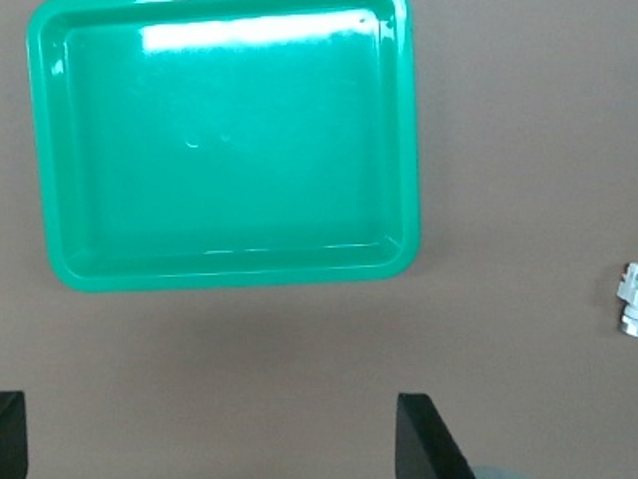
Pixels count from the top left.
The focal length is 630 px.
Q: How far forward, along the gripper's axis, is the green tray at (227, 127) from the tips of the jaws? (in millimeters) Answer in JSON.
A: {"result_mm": 416}
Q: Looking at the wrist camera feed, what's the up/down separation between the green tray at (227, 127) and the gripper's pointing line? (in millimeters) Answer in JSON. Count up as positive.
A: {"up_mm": 66}
